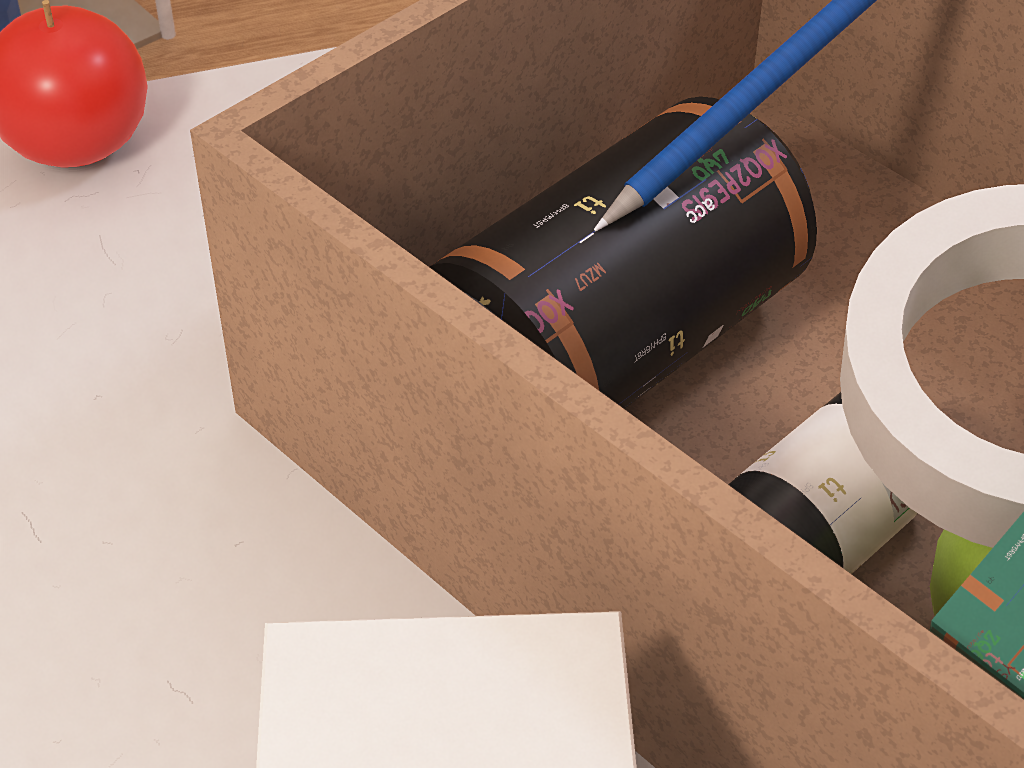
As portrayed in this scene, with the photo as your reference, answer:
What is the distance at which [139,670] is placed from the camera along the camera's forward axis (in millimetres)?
541

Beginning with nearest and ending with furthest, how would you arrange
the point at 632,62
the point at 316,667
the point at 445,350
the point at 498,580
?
1. the point at 316,667
2. the point at 445,350
3. the point at 498,580
4. the point at 632,62

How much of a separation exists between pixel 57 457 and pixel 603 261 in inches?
7.45

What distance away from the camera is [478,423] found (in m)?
0.488

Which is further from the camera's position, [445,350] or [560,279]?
[560,279]

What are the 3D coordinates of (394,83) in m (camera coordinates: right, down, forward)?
(-0.036, -0.091, 0.560)

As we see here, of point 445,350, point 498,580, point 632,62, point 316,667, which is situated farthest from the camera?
point 632,62

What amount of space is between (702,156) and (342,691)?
0.230 metres

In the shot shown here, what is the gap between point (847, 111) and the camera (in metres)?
0.690

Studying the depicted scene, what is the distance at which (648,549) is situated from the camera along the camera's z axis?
0.457m

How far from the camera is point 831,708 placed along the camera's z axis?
0.433 m

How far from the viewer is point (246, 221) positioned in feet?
1.727

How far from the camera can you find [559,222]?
1.848 ft

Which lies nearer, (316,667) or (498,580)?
(316,667)

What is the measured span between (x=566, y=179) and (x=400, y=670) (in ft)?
0.667

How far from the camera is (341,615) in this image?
555 millimetres

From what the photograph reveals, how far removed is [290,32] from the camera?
81.48 inches

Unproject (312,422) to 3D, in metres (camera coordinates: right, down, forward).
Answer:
(-0.061, 0.012, 0.568)

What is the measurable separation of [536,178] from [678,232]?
0.091 meters

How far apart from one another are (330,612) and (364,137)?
14.5 cm

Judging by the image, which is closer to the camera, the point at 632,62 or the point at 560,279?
the point at 560,279

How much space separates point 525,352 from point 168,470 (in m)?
0.176

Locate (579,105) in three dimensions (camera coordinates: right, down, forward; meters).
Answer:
(0.023, -0.097, 0.641)
